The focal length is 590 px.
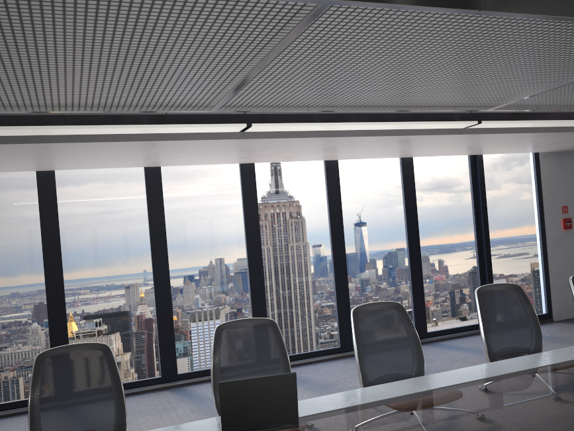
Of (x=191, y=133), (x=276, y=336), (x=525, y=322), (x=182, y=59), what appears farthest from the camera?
(x=191, y=133)

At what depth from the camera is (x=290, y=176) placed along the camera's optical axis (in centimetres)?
750

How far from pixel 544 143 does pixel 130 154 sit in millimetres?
5190

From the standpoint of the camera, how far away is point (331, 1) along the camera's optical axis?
62.1 inches

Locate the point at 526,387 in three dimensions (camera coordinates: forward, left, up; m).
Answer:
(3.12, -1.29, -0.93)

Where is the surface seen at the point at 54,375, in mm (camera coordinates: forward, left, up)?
(3132, 1235, -851)

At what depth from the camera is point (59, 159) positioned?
5587 millimetres

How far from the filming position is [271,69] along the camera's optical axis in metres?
2.27

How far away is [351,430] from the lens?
2.70 meters

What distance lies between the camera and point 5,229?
20.8 feet

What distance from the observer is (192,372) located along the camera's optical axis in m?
6.92

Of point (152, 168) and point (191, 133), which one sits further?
point (152, 168)

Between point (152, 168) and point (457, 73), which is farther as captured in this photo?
point (152, 168)

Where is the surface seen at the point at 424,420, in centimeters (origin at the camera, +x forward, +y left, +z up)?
(275, -65, -97)

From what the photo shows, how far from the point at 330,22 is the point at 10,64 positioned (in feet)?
3.47

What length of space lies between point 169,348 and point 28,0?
5.80 metres

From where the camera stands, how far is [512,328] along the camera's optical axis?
422 centimetres

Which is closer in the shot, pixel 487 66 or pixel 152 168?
pixel 487 66

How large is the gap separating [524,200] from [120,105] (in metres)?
7.43

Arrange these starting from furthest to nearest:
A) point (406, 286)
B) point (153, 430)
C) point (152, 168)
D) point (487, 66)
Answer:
point (406, 286), point (152, 168), point (153, 430), point (487, 66)

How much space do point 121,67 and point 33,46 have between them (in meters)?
0.34

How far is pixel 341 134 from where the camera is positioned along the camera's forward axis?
5.60 metres

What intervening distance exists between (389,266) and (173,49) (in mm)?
6366
